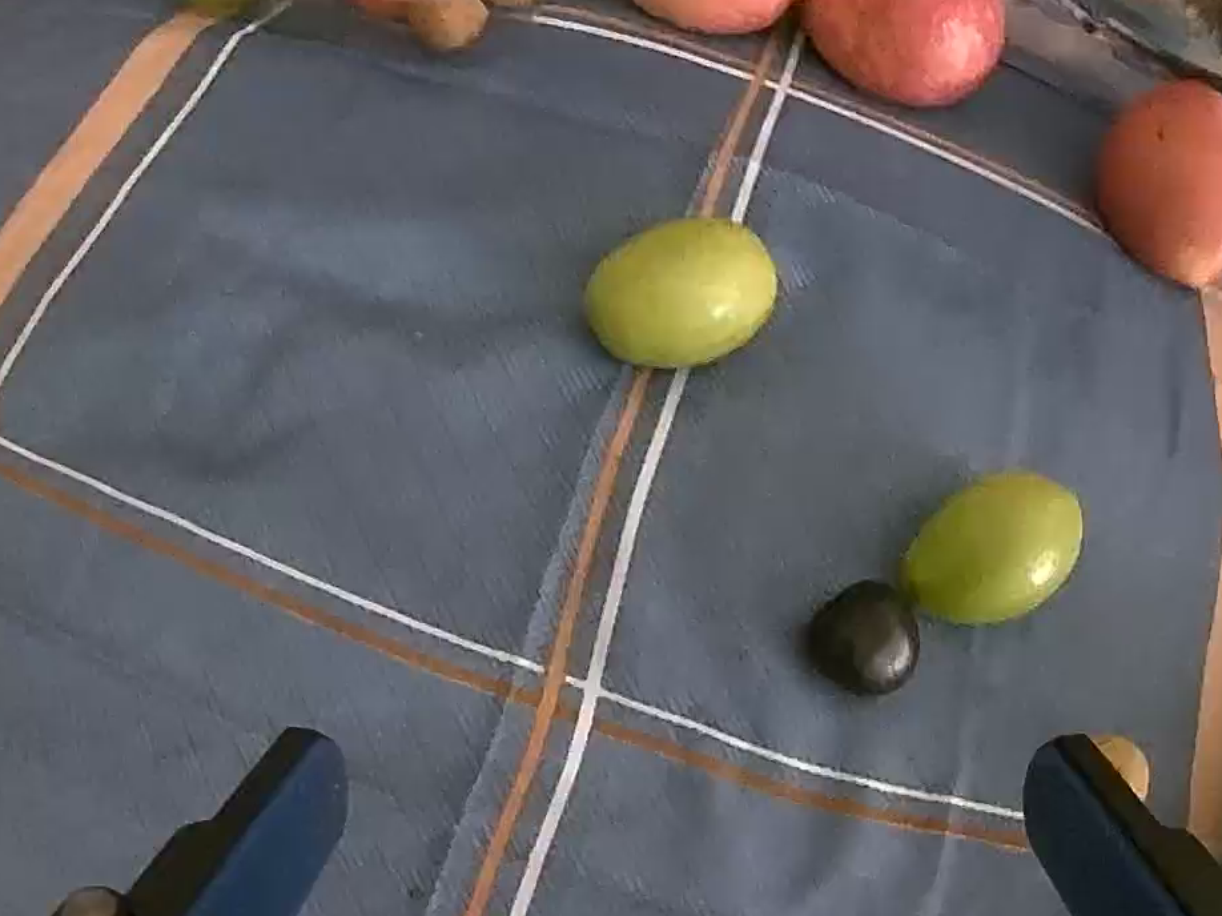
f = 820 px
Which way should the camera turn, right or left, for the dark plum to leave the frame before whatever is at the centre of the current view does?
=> Left
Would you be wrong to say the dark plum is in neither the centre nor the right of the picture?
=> Yes
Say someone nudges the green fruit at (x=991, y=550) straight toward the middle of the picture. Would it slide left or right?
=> Left
